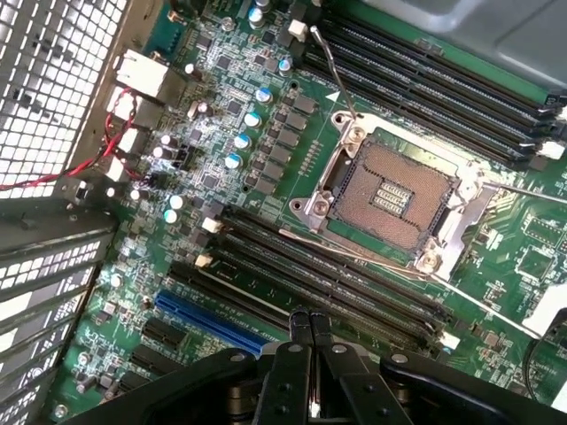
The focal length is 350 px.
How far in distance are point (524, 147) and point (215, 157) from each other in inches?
6.79

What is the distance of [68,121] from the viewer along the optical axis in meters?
0.165

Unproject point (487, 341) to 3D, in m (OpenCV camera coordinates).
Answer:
(0.121, 0.074, 0.203)

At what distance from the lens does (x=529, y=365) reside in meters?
0.197

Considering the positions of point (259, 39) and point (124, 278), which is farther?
point (124, 278)

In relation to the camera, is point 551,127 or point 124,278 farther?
point 124,278

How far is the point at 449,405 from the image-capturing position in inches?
3.42

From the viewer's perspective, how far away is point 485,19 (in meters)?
0.164

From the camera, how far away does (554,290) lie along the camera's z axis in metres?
0.147

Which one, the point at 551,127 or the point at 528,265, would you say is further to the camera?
the point at 528,265

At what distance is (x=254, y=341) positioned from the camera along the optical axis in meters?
0.209

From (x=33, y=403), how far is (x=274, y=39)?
26.9 centimetres

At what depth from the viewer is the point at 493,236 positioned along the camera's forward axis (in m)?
0.200

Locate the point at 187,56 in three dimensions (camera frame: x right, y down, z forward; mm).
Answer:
(-56, -95, 204)

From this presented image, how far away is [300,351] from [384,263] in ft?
0.376

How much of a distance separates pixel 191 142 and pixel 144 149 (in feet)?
0.097

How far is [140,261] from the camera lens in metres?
0.219

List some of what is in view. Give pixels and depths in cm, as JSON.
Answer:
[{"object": "motherboard", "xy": [221, 115], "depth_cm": 20.6}, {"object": "bare processor socket", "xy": [395, 191], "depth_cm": 20.1}]
